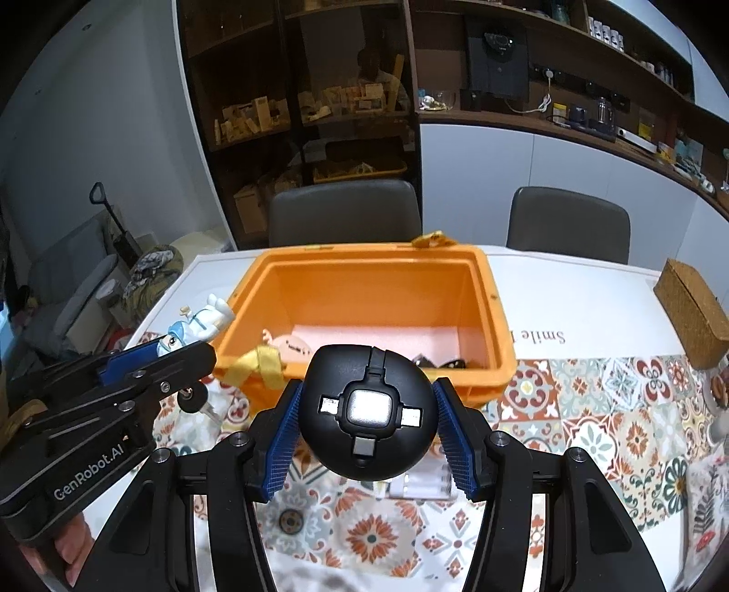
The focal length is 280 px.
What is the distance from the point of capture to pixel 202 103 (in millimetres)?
744

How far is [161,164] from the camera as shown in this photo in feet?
3.825

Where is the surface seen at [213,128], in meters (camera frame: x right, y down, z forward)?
(-0.652, -0.779, 0.857)

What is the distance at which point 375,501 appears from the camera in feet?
0.848

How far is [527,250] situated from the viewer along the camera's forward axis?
55.4 centimetres

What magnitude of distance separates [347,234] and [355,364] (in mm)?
597

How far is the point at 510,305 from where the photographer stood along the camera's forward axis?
1.453 feet

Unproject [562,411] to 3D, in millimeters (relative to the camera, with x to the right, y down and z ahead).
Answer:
(259, 131, 296)

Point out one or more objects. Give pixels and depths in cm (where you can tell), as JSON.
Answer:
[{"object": "pink toy", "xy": [292, 343], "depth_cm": 35.2}, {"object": "woven box", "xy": [695, 313]}]

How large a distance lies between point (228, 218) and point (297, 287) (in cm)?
97.8

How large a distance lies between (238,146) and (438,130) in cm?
90.4

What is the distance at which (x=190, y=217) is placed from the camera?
56.73 inches

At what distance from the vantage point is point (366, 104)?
0.834 m

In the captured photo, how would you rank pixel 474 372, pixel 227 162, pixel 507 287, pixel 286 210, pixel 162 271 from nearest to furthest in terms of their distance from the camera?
pixel 474 372 → pixel 507 287 → pixel 286 210 → pixel 227 162 → pixel 162 271

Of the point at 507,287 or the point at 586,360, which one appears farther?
the point at 507,287

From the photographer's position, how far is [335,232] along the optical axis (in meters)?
0.661

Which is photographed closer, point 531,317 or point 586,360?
point 586,360

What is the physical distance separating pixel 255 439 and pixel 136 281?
4.891 ft
